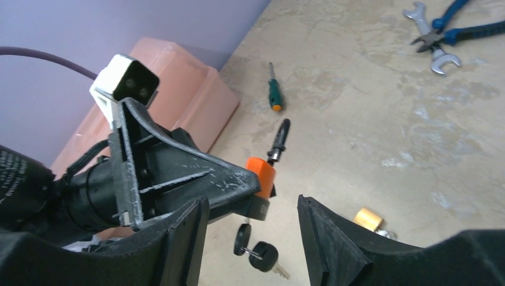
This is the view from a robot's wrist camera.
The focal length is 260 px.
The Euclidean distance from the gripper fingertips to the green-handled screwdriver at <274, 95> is 41.7 cm.
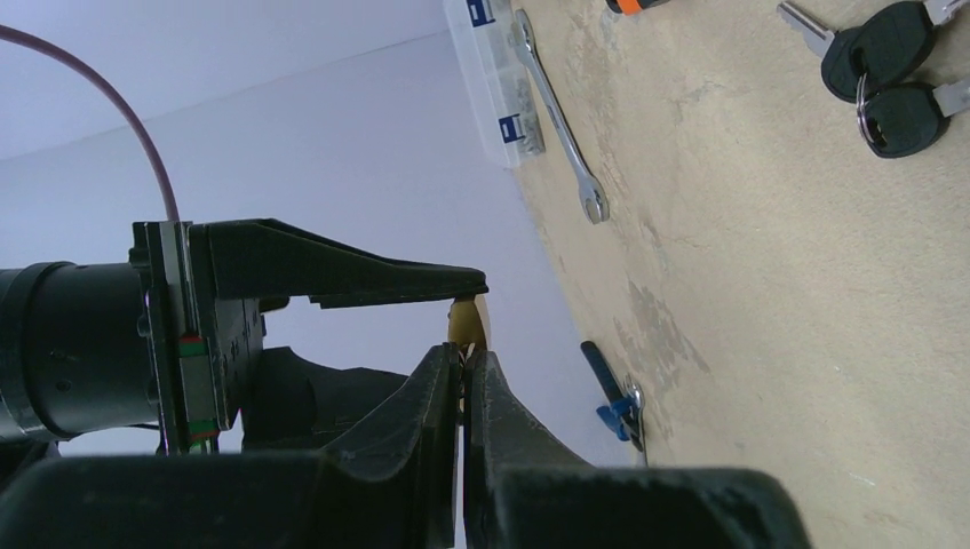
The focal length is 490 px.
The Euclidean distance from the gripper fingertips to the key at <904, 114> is 15.5 cm.
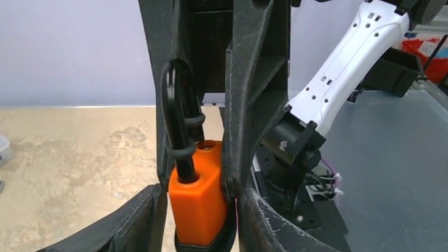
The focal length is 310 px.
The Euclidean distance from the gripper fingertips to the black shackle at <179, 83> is 6.0 cm.
